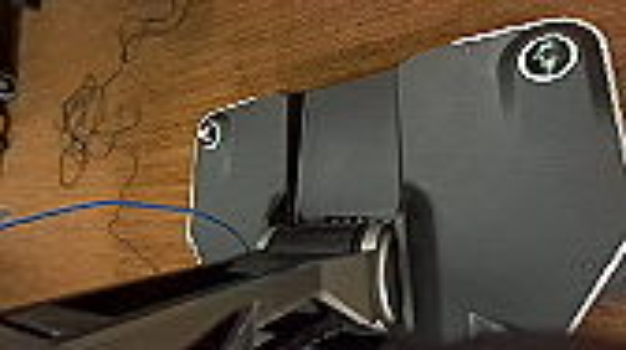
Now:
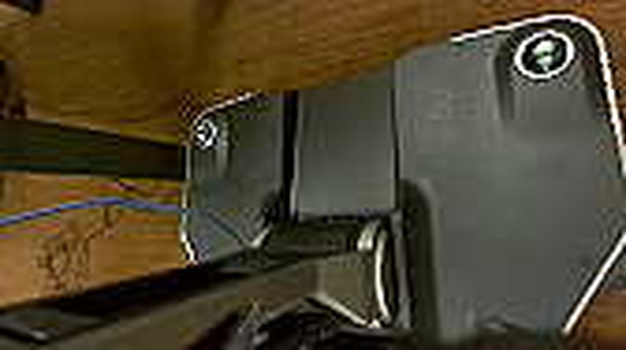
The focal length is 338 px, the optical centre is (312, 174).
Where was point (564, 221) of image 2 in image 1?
[567, 224]
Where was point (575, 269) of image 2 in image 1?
[578, 271]
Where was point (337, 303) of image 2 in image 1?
[340, 303]
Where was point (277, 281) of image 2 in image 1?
[284, 283]
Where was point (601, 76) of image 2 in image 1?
[605, 77]
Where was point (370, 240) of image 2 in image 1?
[374, 240]
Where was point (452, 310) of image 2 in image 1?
[456, 312]
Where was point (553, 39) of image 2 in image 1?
[556, 42]
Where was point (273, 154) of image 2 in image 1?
[278, 156]
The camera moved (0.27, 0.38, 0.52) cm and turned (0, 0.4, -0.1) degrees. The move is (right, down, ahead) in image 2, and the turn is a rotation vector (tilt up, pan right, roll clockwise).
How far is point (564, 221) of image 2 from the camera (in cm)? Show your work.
Match in image 1: (567, 224)
Lens distortion: small
Corrected for the turn = (567, 224) rotated by (0, -0.4, 0.1) degrees = (563, 224)
Disparity in y = 224 - 221 = 3 px, too small to triangulate
Depth by eye ≈ 35.7 cm
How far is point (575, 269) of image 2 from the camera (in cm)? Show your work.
Match in image 1: (578, 271)
Lens distortion: small
Corrected for the turn = (578, 271) rotated by (0, -0.4, 0.1) degrees = (574, 271)
Disparity in y = 271 - 269 = 2 px, too small to triangulate
Depth by eye ≈ 34.7 cm
